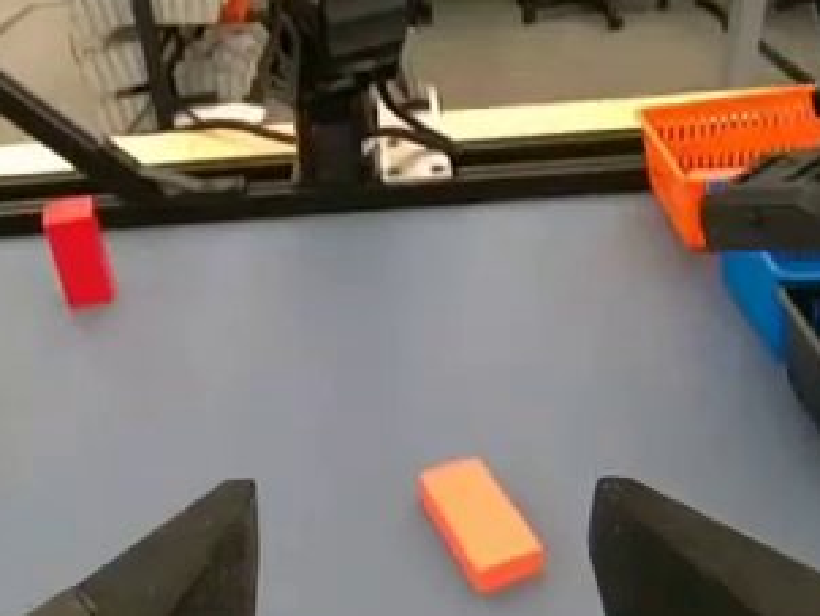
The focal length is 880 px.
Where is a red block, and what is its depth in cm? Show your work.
Location: (69, 221)
Endpoints: (65, 198), (90, 304)
Apparent size = √((90 - 65)² + (304 - 198)²) = 109 px
Actual size ≈ 6.6 cm
Distance = focal length · actual size / apparent size = 880 · 6.6 / 109 = 53.3 cm
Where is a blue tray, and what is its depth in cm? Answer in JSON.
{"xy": [756, 272], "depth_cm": 44.0}
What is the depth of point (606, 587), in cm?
10.1
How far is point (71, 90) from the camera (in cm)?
305.7
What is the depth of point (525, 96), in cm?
302.5
